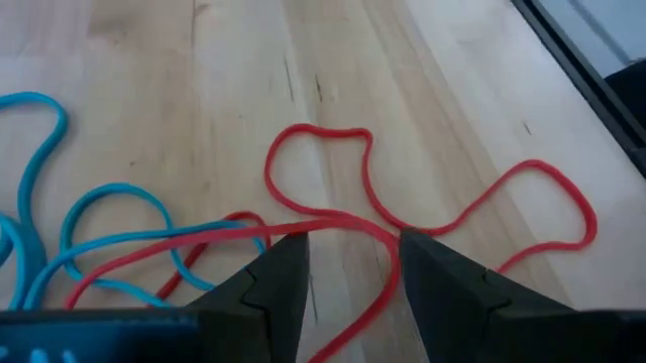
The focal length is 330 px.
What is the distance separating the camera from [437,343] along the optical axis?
7.9 centimetres

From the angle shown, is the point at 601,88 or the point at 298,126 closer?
the point at 298,126

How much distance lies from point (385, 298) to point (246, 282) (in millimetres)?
54

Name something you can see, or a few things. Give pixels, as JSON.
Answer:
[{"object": "red rubber band", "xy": [335, 219]}]

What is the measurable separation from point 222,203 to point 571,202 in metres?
0.14

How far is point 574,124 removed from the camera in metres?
0.15

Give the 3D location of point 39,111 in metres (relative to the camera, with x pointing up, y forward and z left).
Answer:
(0.028, 0.122, 0.108)

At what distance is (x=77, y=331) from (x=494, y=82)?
18.0 cm

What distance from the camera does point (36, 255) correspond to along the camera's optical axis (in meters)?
0.10

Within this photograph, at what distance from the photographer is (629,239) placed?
126 mm

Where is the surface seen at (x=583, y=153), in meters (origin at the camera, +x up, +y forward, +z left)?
(0.014, 0.145, -0.116)

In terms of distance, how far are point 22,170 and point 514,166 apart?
184 millimetres

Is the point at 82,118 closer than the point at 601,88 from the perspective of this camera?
Yes

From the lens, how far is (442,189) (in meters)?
0.13

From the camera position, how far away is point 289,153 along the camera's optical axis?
12.6cm

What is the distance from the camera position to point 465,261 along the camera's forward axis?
79 millimetres

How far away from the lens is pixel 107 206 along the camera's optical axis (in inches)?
4.24

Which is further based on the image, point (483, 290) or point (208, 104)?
point (208, 104)
